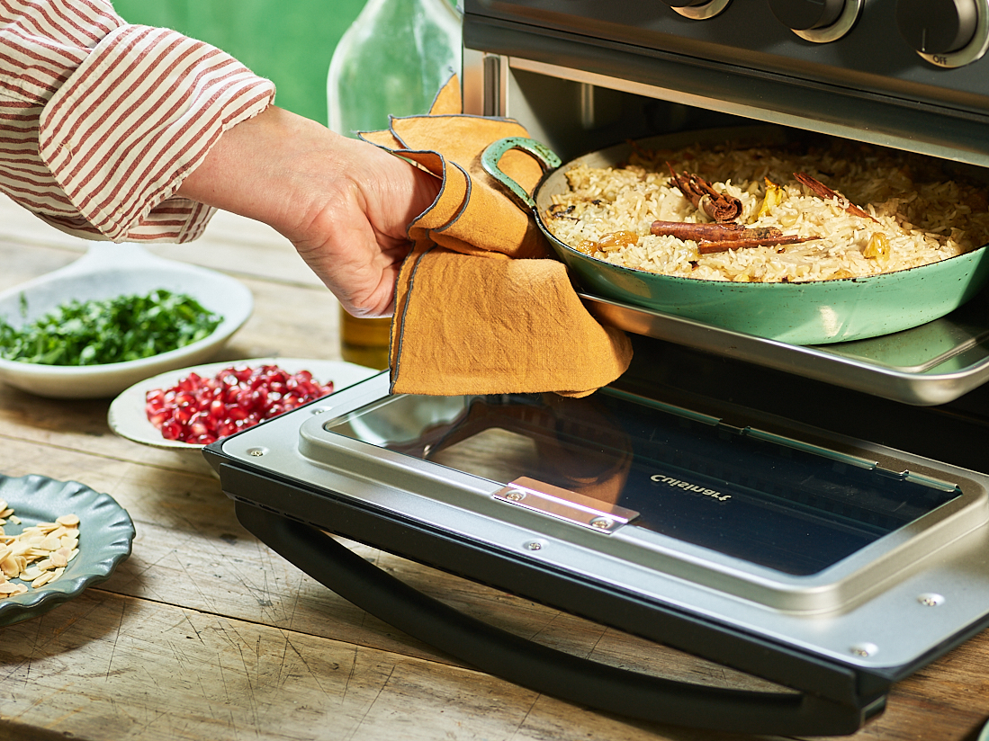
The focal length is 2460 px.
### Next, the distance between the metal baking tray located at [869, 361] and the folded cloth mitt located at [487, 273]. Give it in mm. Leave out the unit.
220

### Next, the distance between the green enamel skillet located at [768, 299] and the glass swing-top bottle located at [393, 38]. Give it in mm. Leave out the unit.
427

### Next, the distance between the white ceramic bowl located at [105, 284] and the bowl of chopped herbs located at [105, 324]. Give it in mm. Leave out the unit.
81

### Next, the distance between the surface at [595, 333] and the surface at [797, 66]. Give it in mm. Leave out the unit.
176

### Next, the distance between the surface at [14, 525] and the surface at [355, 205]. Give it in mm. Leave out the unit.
259

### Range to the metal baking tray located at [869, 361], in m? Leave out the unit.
1.199

